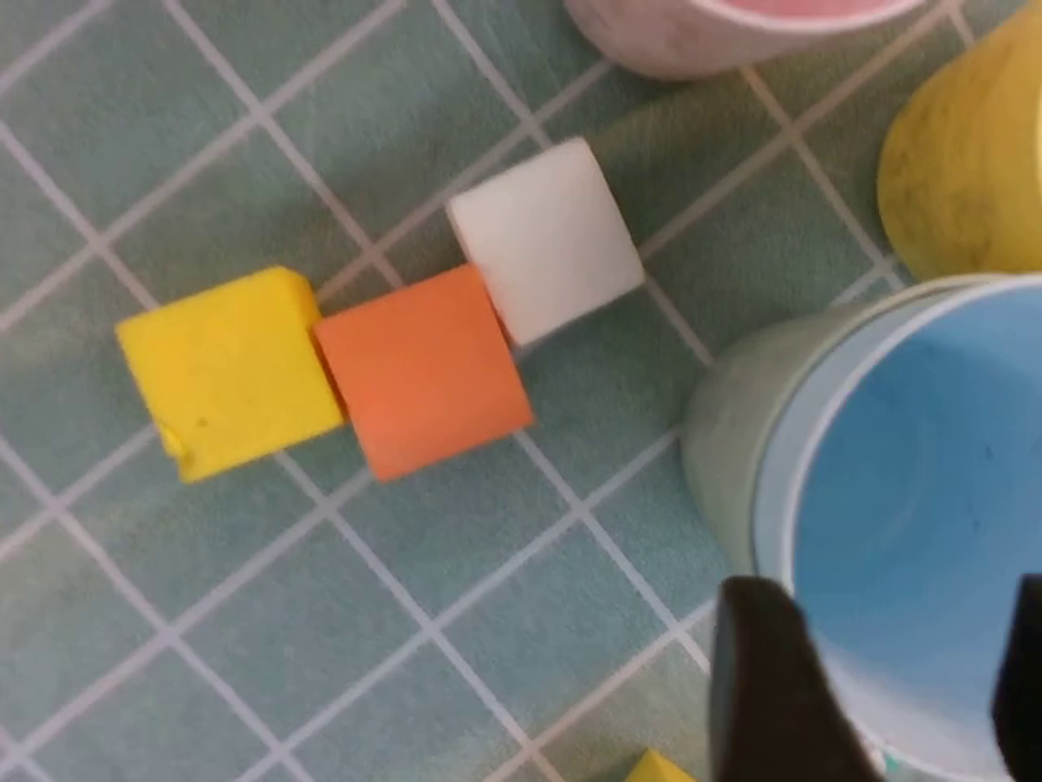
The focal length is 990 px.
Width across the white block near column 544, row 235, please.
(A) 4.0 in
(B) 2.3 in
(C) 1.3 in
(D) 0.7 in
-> C
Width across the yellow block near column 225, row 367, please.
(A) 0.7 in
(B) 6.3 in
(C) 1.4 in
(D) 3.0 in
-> C
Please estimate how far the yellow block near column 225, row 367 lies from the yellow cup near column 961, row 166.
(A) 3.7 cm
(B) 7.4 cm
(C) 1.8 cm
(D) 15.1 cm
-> D
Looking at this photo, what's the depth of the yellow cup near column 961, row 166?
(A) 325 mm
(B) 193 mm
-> B
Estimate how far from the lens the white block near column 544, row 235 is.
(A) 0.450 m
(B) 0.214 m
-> B
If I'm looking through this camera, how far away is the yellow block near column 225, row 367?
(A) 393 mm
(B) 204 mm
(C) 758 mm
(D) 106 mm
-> B
